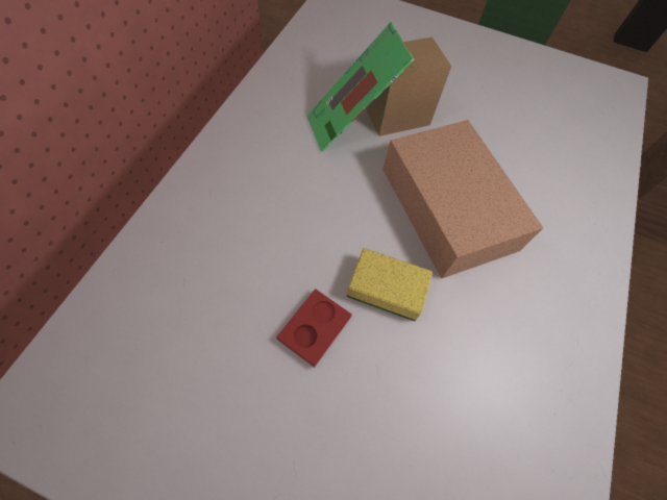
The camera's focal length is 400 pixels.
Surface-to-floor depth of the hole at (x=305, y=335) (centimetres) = 1.0 centimeters
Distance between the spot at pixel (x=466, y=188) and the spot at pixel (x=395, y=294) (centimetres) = 18.4 centimeters
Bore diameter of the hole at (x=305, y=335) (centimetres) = 3.1 centimeters
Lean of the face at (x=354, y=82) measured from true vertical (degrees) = 41 degrees
